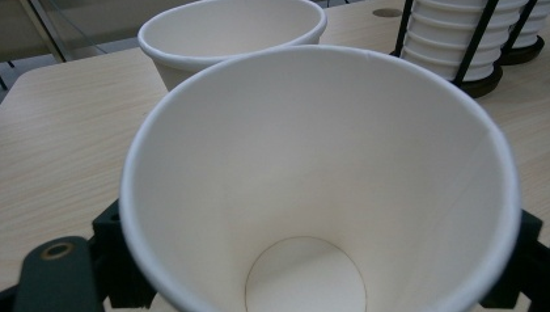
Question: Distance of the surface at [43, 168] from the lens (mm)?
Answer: About 231 mm.

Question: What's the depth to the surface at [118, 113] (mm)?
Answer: 287 mm or so.

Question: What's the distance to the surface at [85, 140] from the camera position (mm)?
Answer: I'd say 256 mm.

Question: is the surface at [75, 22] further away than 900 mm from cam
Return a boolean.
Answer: True

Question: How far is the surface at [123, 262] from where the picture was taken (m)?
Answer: 0.065 m, roughly.

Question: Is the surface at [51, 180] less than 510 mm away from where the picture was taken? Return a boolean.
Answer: True

